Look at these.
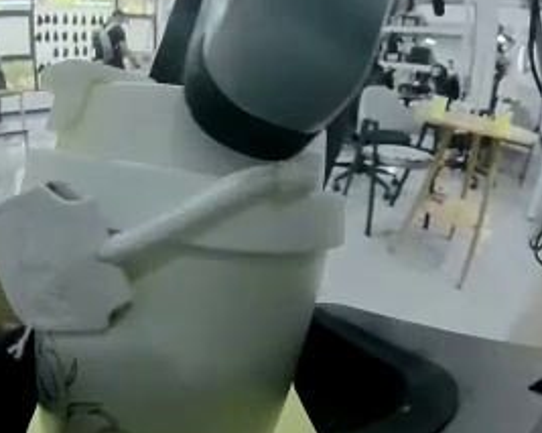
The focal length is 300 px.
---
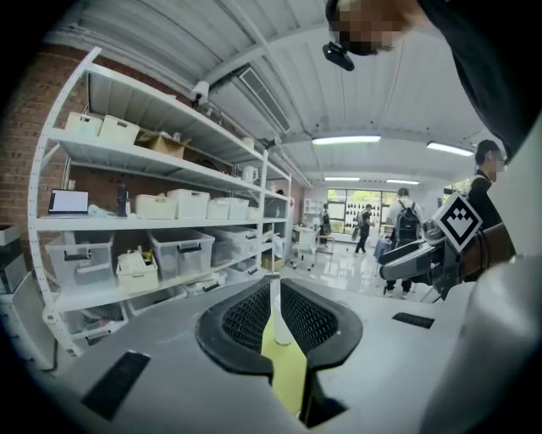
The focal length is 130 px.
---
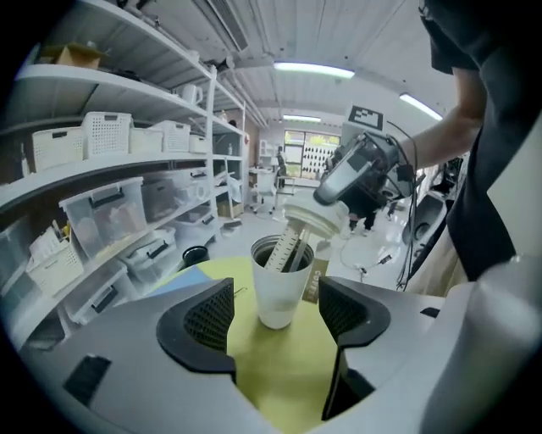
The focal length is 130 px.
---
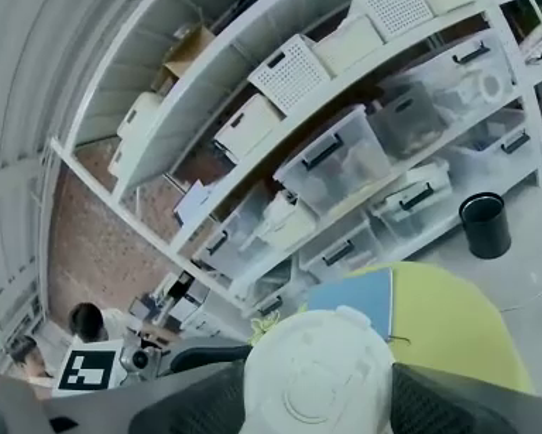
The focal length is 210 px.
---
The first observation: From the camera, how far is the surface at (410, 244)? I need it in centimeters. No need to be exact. The distance between the lens and the surface at (410, 244) is 199 centimetres.
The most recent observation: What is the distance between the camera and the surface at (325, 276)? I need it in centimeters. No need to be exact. Along the camera's viewing axis, the surface at (325, 276) is 109 centimetres out.
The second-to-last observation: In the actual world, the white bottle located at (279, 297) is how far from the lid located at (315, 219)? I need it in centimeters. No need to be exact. Measured in 3D, the distance from the white bottle located at (279, 297) to the lid located at (315, 219) is 11 centimetres.
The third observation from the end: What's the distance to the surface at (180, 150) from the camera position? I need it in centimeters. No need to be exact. The surface at (180, 150) has a depth from the camera of 80 centimetres.
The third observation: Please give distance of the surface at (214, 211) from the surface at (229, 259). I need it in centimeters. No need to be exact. The segment joining the surface at (214, 211) and the surface at (229, 259) has a length of 121 centimetres.
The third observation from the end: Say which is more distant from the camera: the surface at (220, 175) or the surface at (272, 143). Between the surface at (220, 175) and the surface at (272, 143), the more distant from the lens is the surface at (272, 143).
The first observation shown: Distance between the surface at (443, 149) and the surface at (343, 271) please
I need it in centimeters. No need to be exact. The actual distance between the surface at (443, 149) and the surface at (343, 271) is close to 78 centimetres.
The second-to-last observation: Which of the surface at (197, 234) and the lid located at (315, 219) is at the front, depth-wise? The nearer to the camera, of the surface at (197, 234) and the lid located at (315, 219), is the lid located at (315, 219).
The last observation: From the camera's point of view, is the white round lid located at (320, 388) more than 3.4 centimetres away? yes
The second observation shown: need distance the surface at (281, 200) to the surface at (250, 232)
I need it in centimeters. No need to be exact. The surface at (250, 232) lies at a distance from the surface at (281, 200) of about 143 centimetres.
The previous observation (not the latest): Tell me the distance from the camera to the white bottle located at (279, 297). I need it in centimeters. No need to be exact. The white bottle located at (279, 297) is at a depth of 15 centimetres.
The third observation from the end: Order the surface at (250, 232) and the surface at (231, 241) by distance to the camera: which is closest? Depth-wise, of the surface at (250, 232) and the surface at (231, 241), the nearer is the surface at (231, 241).
